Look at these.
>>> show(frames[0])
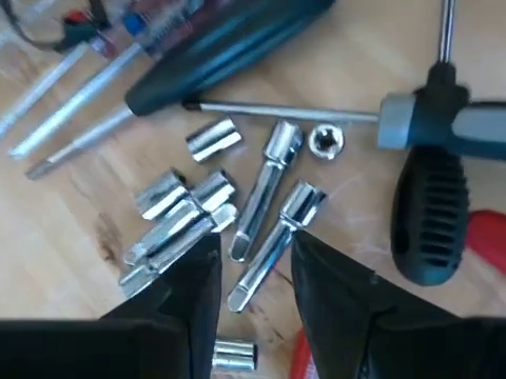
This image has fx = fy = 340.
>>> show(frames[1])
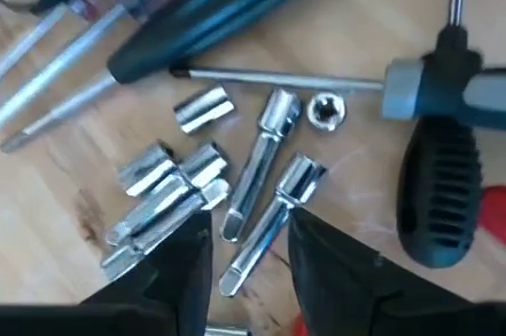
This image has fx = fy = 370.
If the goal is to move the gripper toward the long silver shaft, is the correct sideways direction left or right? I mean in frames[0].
left

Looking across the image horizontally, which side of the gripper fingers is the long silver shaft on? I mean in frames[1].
left

